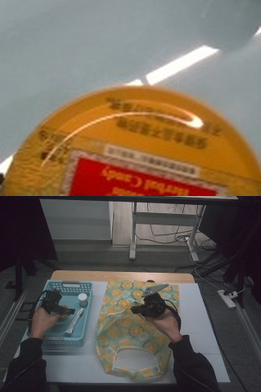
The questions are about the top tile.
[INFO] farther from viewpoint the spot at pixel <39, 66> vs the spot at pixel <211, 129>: the spot at pixel <39, 66>
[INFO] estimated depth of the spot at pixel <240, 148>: 10 centimetres
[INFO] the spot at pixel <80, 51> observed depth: 13 centimetres
